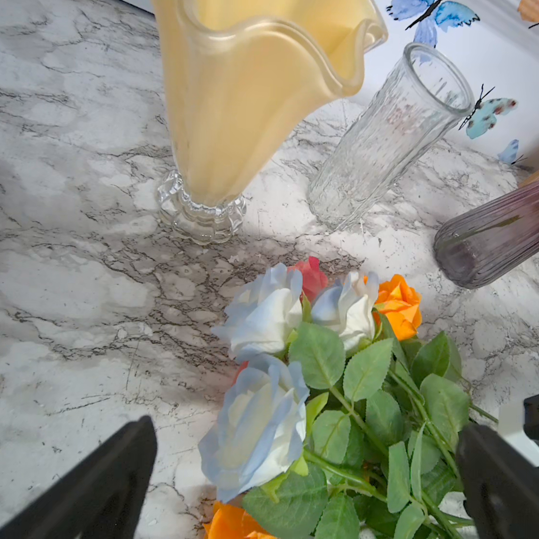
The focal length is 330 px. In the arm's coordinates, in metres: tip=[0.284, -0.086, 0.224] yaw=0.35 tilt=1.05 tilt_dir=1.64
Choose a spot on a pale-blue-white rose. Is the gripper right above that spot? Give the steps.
Pale-blue-white rose: at (250, 447)
Where the gripper would land: (221, 445)
Gap right in the picture ≈ 0.014 m
Gap up in the picture ≈ -0.001 m
Picture right, in the arm's axes = (cos(yaw), sin(yaw)) = (cos(0.35), sin(0.35)) = (0.939, 0.343)
Picture up, in the arm's axes = (-sin(yaw), cos(yaw)) = (-0.343, 0.939)
Move = gap right × picture right + gap up × picture up = 0.014 × (0.939, 0.343) + (-0.001) × (-0.343, 0.939) = (0.013, 0.004) m
Target = tip + move = (0.284, -0.086) + (0.013, 0.004) = (0.297, -0.082) m
Length of the move = √(0.013² + 0.004²) = 0.014 m
Lined up (within 0.02 m)? 0.014 < 0.02, so yes
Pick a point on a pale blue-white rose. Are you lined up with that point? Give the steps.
Pale blue-white rose: at (344, 303)
Where the gripper would land: (221, 445)
Gap right in the picture ≈ 0.073 m
Gap up in the picture ≈ 0.082 m
Picture right, in the arm's axes = (cos(yaw), sin(yaw)) = (cos(0.35), sin(0.35)) = (0.939, 0.343)
Picture up, in the arm's axes = (-sin(yaw), cos(yaw)) = (-0.343, 0.939)
Move = gap right × picture right + gap up × picture up = 0.073 × (0.939, 0.343) + 0.082 × (-0.343, 0.939) = (0.040, 0.102) m
Target = tip + move = (0.284, -0.086) + (0.040, 0.102) = (0.324, 0.016) m
Length of the move = √(0.040² + 0.102²) = 0.110 m
Lined up (within 0.02 m)? 0.110 ≥ 0.02, so no
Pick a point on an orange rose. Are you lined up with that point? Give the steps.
Orange rose: at (398, 300)
Where the gripper would land: (221, 445)
Gap right in the picture ≈ 0.148 m
Gap up in the picture ≈ 0.107 m
Picture right, in the arm's axes = (cos(yaw), sin(yaw)) = (cos(0.35), sin(0.35)) = (0.939, 0.343)
Picture up, in the arm's axes = (-sin(yaw), cos(yaw)) = (-0.343, 0.939)
Move = gap right × picture right + gap up × picture up = 0.148 × (0.939, 0.343) + 0.107 × (-0.343, 0.939) = (0.102, 0.151) m
Target = tip + move = (0.284, -0.086) + (0.102, 0.151) = (0.386, 0.065) m
Length of the move = √(0.102² + 0.151²) = 0.182 m
Lined up (within 0.02 m)? 0.182 ≥ 0.02, so no
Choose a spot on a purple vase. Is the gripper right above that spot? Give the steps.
Purple vase: at (489, 239)
Where the gripper would land: (221, 445)
Gap right in the picture ≈ 0.314 m
Gap up in the picture ≈ 0.213 m
Picture right, in the arm's axes = (cos(yaw), sin(yaw)) = (cos(0.35), sin(0.35)) = (0.939, 0.343)
Picture up, in the arm's axes = (-sin(yaw), cos(yaw)) = (-0.343, 0.939)
Move = gap right × picture right + gap up × picture up = 0.314 × (0.939, 0.343) + 0.213 × (-0.343, 0.939) = (0.222, 0.308) m
Target = tip + move = (0.284, -0.086) + (0.222, 0.308) = (0.506, 0.222) m
Length of the move = √(0.222² + 0.308²) = 0.380 m
Lined up (within 0.02 m)? 0.380 ≥ 0.02, so no
